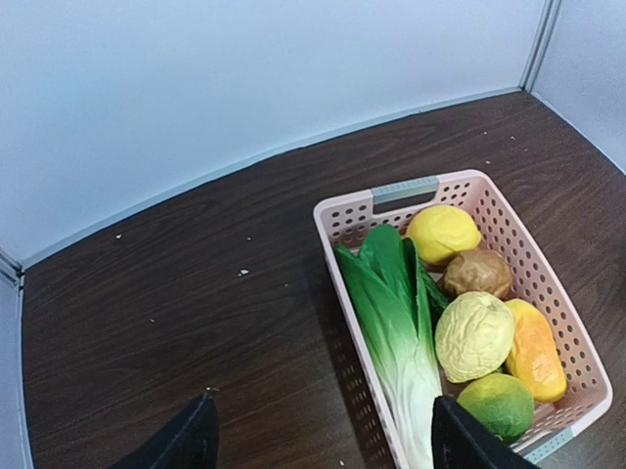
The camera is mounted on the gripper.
Say the yellow fruit at (442, 232) slides left. Does it end up farther from the gripper?

No

From the camera's view, to reach the yellow fruit at (442, 232), which way must the pink basket at (344, 217) travel horizontally?

Right

